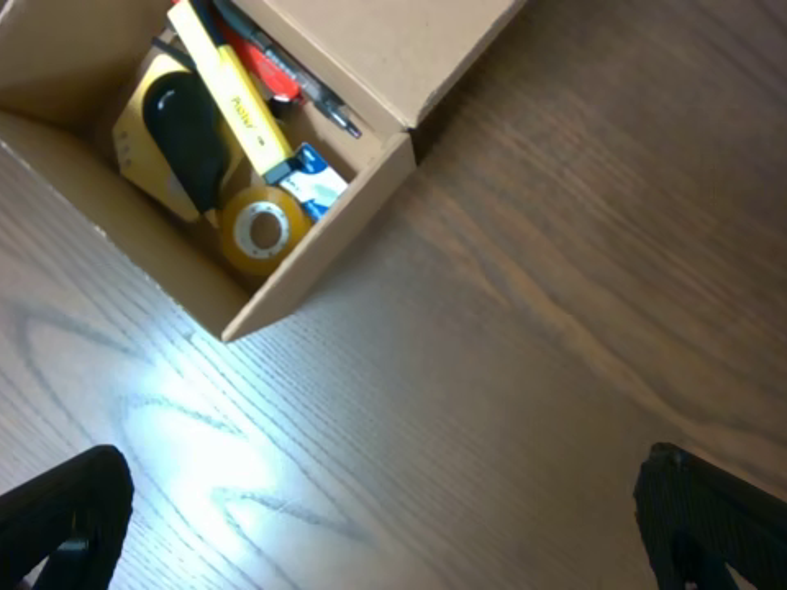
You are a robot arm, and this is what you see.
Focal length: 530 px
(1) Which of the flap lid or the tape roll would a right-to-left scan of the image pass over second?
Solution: the tape roll
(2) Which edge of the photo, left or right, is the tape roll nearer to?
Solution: left
